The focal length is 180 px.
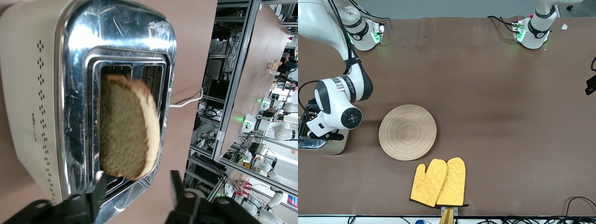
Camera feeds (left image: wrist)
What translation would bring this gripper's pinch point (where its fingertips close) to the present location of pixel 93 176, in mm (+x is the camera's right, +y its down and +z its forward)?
(-45, 3, 13)

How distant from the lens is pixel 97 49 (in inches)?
5.50

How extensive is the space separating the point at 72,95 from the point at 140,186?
0.558ft

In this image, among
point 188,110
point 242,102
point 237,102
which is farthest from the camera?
point 242,102

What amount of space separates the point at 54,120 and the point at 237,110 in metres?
1.614

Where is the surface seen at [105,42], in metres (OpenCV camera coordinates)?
(-0.035, -0.056, 0.144)

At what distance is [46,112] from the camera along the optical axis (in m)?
0.149

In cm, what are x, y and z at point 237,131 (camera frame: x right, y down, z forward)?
(88.9, 18.7, 181.0)

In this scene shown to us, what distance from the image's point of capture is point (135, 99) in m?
0.154

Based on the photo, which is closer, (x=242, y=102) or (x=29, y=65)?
(x=29, y=65)

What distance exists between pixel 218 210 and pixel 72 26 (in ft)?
0.484

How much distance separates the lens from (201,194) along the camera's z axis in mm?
231

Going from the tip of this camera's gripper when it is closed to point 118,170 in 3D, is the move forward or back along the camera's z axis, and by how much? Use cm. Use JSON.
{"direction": "forward", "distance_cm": 2.0}

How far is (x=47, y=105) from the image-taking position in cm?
14.5

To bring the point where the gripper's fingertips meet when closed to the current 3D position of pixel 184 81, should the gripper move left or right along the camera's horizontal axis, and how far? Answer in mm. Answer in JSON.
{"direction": "right", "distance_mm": 136}

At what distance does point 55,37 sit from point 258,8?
135.6 centimetres

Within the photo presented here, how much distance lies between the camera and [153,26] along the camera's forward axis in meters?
0.180

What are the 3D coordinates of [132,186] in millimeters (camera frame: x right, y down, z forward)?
(-23, 98, 237)

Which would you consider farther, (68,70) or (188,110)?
(188,110)

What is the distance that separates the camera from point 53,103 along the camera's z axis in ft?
0.456

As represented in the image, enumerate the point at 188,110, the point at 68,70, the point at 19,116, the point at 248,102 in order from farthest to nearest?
the point at 248,102 → the point at 188,110 → the point at 19,116 → the point at 68,70

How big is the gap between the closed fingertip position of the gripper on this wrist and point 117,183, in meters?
0.063

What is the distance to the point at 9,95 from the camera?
0.218 m

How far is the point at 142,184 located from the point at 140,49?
0.592ft

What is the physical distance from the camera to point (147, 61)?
18.9 cm

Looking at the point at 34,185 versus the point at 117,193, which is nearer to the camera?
the point at 117,193

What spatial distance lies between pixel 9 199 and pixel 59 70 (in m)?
0.295
